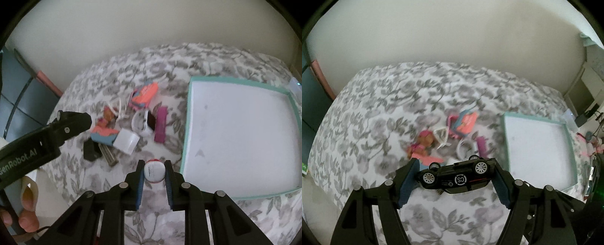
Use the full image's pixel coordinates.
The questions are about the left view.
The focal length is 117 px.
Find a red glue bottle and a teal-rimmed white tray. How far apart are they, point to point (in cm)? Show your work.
Red glue bottle: pixel (154, 172), depth ≈ 10.4 cm
Teal-rimmed white tray: pixel (188, 132), depth ≈ 19.2 cm
Difference across the image ≈ 6.9 cm
Depth difference = 19.2 − 10.4 = 8.8 cm
Straight-line distance = √(difference across the image² + depth difference²) = √(6.9² + 8.8²) = 11.2 cm
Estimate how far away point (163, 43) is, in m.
0.431
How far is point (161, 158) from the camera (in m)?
0.213
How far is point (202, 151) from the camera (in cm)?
19.0
